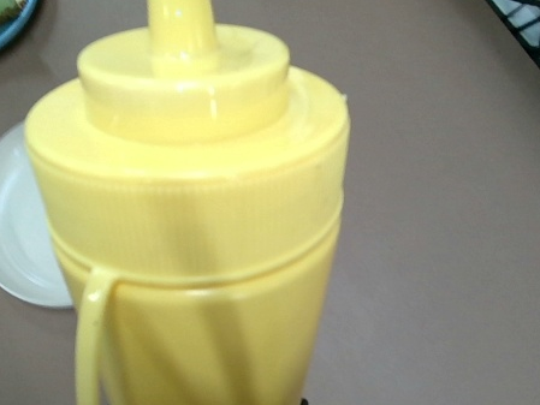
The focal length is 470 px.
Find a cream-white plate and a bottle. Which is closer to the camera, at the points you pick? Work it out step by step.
Cream-white plate: pixel (9, 237), depth ≈ 46.4 cm
Bottle: pixel (188, 161), depth ≈ 6.8 cm
Depths: 6.8 < 46.4
Answer: bottle
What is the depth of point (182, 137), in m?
0.071
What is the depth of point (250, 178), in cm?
6.8
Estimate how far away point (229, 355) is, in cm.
8.8
